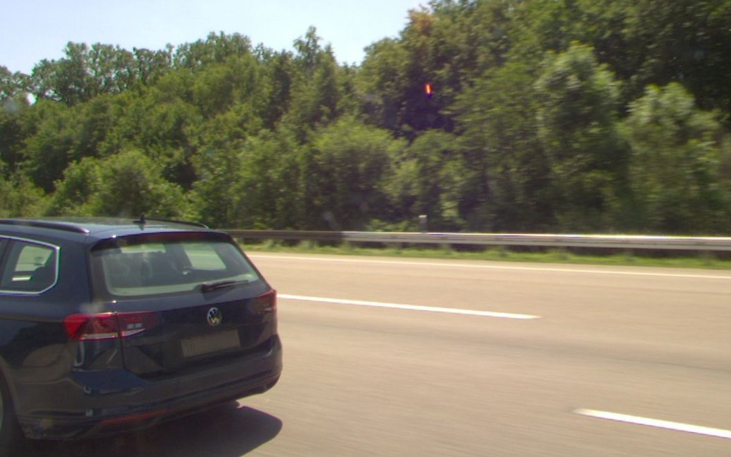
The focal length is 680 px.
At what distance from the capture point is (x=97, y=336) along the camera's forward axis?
366 centimetres

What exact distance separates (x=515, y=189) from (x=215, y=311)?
23396mm

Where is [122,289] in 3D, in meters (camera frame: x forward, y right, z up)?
(3.98, -1.35, -0.33)

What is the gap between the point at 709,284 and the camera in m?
13.2

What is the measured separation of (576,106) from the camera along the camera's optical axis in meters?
23.7

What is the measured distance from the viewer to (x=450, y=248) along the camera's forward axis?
73.6 feet

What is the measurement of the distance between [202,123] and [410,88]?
25.4m

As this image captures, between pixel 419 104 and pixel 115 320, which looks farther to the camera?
pixel 419 104

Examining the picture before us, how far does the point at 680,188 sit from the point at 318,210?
16.3 m

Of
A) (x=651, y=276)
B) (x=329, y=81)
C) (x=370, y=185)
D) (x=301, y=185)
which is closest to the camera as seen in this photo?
(x=651, y=276)

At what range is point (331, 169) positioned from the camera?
3114cm

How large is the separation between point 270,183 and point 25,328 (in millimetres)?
30347

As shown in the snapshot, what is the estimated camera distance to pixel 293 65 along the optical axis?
50986mm

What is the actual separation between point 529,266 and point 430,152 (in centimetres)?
1201

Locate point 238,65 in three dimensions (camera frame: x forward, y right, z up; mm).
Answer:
(61531, -11141, 13964)

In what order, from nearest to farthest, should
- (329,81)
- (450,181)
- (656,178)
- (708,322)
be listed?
1. (708,322)
2. (656,178)
3. (450,181)
4. (329,81)

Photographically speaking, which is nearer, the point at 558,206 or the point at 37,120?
the point at 558,206

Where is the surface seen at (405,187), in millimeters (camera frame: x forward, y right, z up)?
(28944, 1727, 1679)

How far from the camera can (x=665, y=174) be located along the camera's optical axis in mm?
23840

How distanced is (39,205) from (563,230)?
3791 centimetres

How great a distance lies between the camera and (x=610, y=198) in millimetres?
24974

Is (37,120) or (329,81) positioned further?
(37,120)

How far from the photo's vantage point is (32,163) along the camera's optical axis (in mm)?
66944
